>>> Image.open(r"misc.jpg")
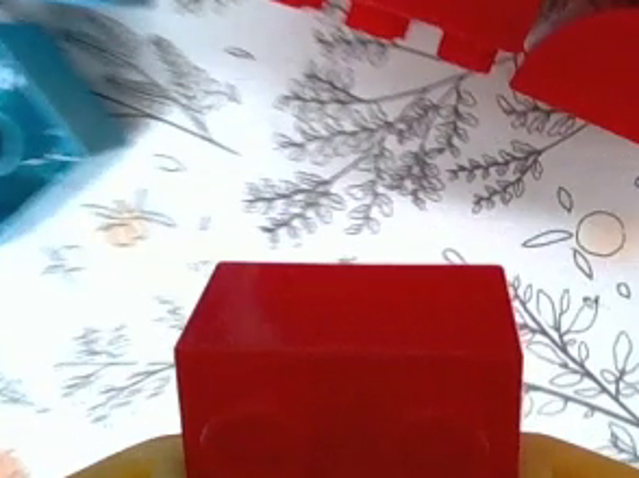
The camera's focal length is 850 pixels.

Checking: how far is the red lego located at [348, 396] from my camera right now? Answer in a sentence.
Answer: Its depth is about 7.8 centimeters.
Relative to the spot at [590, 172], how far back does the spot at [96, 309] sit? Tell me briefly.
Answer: 2.7 centimeters farther.
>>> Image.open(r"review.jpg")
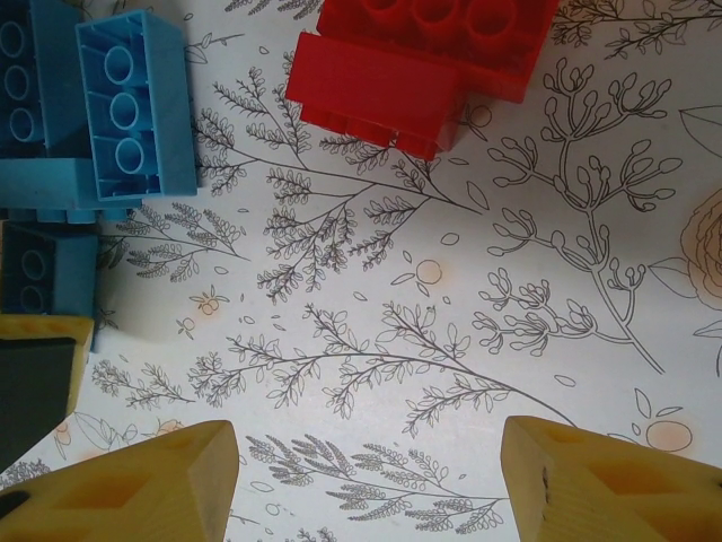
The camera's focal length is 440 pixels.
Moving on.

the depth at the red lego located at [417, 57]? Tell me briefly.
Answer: Depth: 12.5 centimeters.
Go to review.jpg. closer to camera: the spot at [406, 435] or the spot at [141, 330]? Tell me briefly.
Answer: The spot at [406, 435], it seems.
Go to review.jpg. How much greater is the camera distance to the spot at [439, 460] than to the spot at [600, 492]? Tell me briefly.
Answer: Around 10.6 centimeters deeper.
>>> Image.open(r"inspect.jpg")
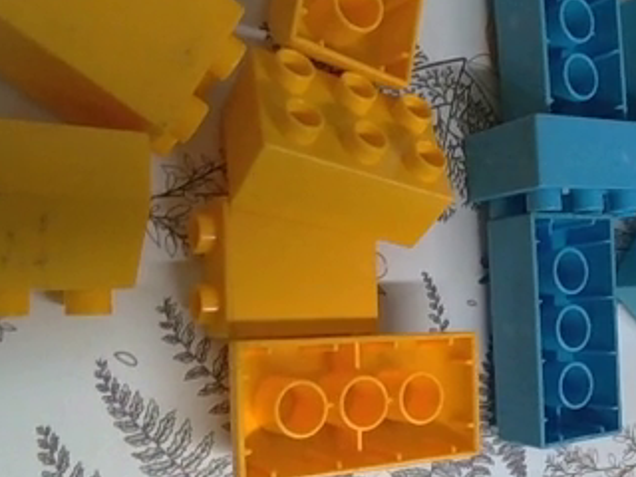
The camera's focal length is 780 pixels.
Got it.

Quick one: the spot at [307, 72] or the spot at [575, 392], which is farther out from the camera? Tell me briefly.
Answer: The spot at [575, 392].
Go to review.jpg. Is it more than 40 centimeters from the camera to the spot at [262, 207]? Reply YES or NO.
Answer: NO
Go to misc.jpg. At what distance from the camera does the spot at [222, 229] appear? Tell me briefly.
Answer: Maybe 17.5 centimeters.
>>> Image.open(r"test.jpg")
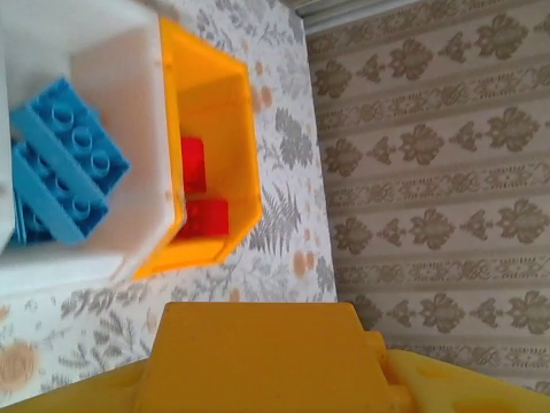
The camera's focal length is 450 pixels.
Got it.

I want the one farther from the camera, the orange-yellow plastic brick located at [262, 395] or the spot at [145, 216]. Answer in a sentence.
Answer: The spot at [145, 216] is more distant.
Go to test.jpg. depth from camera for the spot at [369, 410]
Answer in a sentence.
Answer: I'd estimate 6.6 centimeters.
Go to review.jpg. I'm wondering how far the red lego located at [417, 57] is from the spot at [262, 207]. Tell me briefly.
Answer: Looks like 8.2 centimeters.
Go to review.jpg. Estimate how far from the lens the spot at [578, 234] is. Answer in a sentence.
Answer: Its depth is about 14.1 centimeters.
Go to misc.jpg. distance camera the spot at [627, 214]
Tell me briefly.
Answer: 15.9 centimeters or so.
